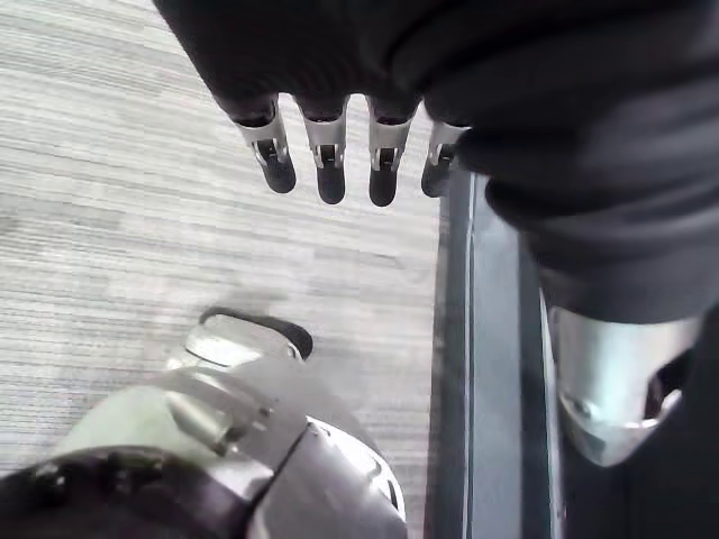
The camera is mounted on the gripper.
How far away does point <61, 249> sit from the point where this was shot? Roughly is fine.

20in.

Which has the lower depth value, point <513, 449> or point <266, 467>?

Point <266, 467>.

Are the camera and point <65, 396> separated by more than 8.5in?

Yes.

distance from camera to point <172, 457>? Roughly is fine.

5in.

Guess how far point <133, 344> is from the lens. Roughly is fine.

21in.

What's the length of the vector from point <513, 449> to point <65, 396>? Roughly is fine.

26in.

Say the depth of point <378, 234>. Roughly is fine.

26in.

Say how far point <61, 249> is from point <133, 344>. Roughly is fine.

7in.

